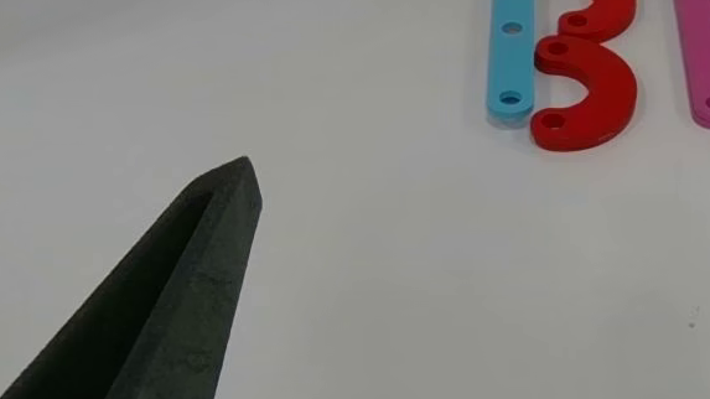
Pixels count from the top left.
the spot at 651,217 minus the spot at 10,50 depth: -143 millimeters
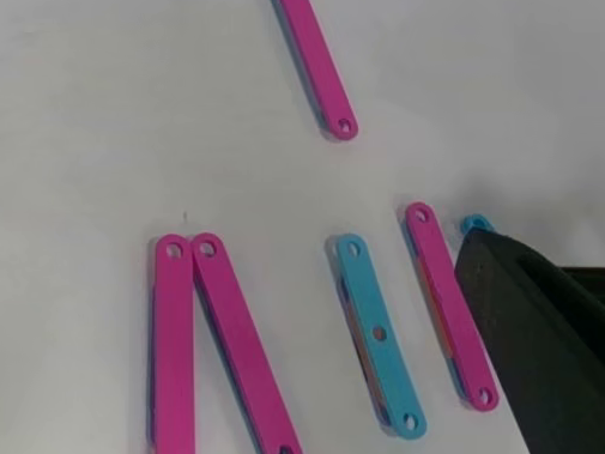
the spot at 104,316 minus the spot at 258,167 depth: -89 millimeters
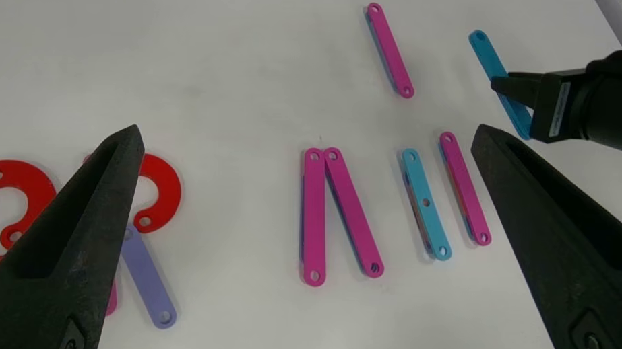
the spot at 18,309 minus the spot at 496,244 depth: -415 millimeters
